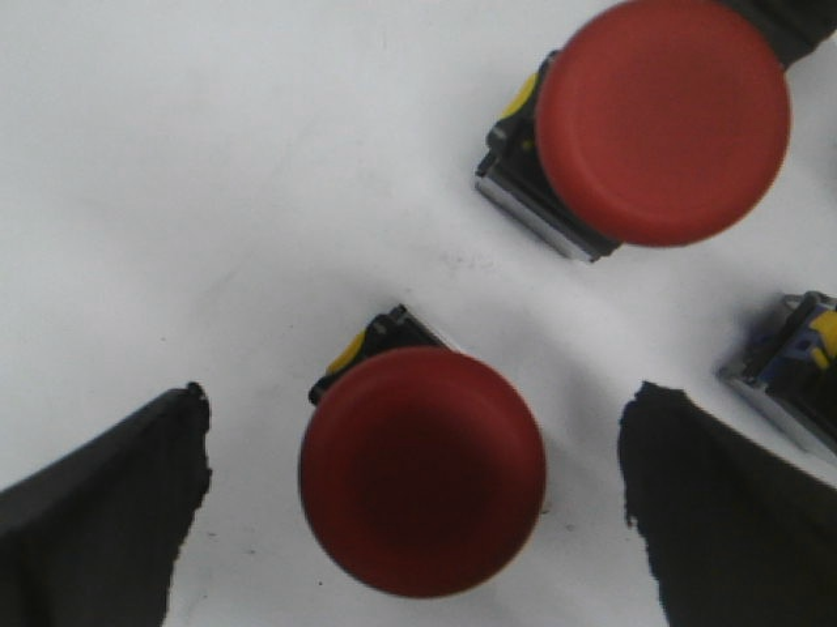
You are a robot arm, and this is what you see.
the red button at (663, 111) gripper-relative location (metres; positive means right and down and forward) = (0.037, -0.062, 0.003)
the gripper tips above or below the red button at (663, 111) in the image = below
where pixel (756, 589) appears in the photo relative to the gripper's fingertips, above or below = below
